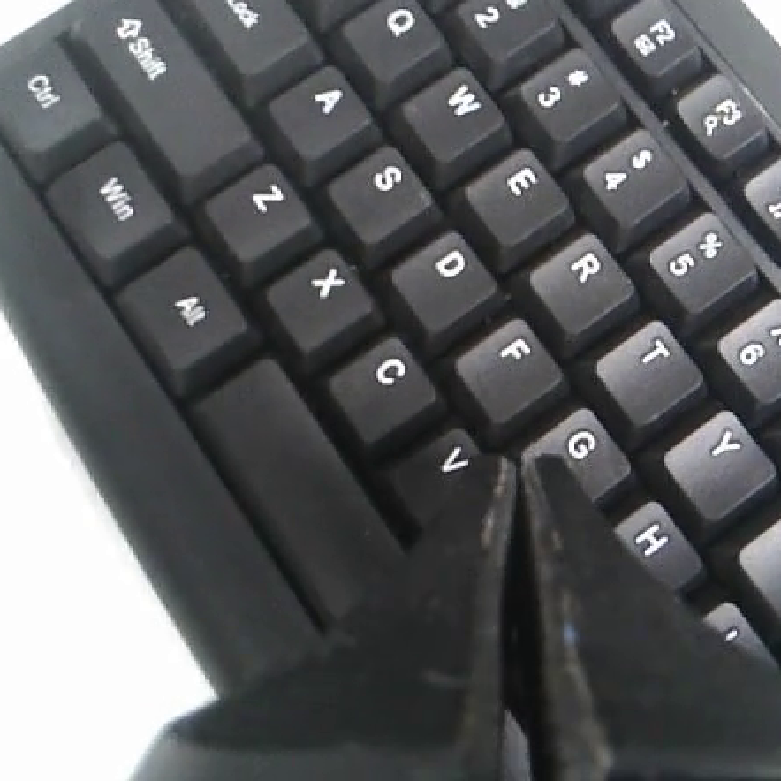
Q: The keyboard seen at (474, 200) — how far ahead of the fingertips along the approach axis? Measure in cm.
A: ~4.8 cm
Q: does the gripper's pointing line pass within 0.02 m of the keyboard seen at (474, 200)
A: no
